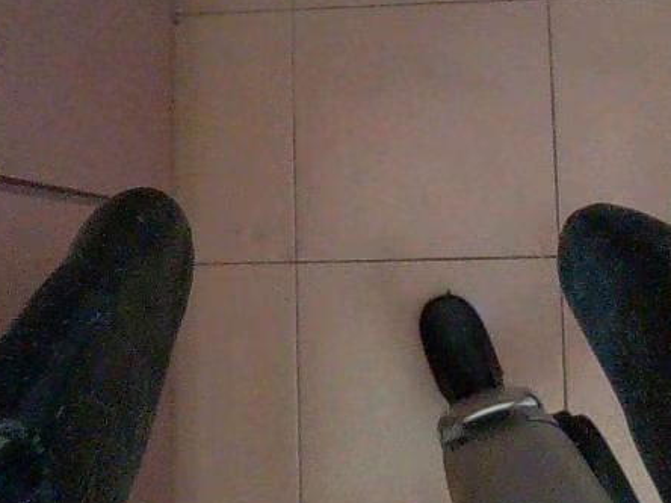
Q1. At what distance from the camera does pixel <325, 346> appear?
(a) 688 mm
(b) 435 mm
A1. (a)

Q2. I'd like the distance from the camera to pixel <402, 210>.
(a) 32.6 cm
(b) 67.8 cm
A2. (b)

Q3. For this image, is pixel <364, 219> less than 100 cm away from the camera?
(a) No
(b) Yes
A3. (b)

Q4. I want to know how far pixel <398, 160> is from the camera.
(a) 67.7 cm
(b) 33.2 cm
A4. (a)

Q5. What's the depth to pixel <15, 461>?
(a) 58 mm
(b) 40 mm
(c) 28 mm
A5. (a)

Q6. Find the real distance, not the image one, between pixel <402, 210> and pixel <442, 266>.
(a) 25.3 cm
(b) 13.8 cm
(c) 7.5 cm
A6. (c)

